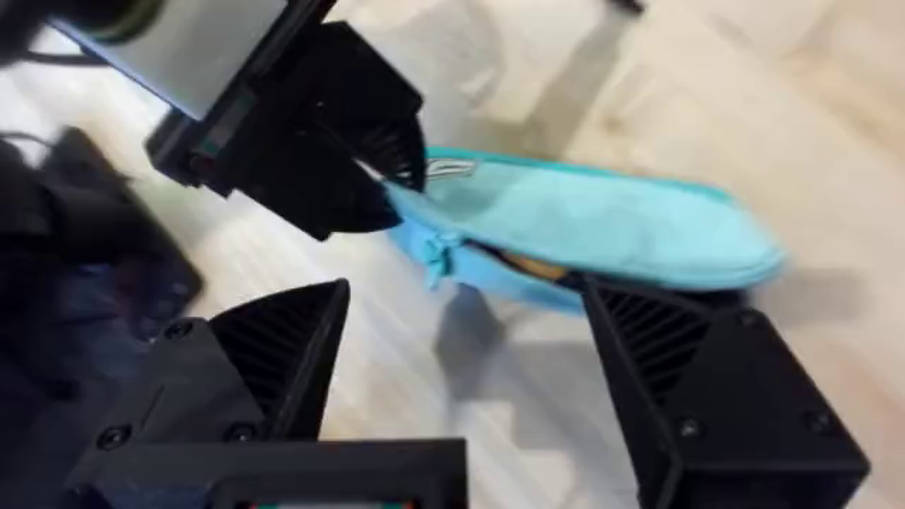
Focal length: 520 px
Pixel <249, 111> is 18.2 centimetres above the work surface.
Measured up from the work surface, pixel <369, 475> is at 27.9 centimetres.
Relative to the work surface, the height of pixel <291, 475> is 28.1 centimetres.
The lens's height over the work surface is 34.8 centimetres.
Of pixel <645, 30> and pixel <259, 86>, pixel <645, 30> is lower.
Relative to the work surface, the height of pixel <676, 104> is 0.0 centimetres.
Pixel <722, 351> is 23.3 centimetres above the work surface.
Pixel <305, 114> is 15.4 centimetres above the work surface.
